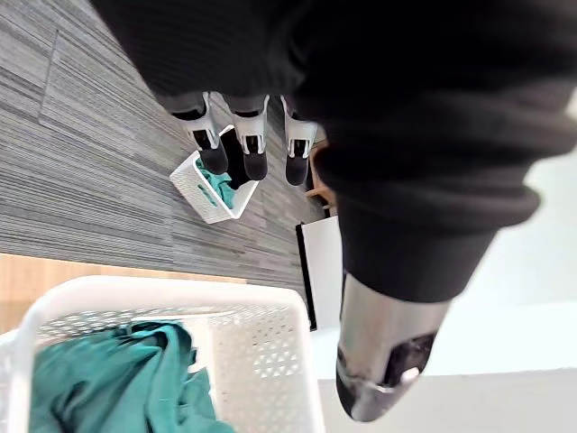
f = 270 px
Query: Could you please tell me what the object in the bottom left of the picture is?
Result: It is a white plastic basket with teal fabric inside.
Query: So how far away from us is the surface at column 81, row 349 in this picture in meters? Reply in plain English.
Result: The surface at column 81, row 349 sits about 0.237 meters away.
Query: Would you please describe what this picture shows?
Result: A black and silver robotic hand is seen close up above a grey carpeted floor, with two white baskets holding teal fabric in view.
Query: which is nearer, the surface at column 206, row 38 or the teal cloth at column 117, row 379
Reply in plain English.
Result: The surface at column 206, row 38 is in front.
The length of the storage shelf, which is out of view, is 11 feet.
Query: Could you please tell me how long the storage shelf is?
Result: The storage shelf is 11 feet long.
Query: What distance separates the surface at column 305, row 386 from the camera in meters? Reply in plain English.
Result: Its depth is about 0.332 meters.
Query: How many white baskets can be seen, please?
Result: There are two white baskets.
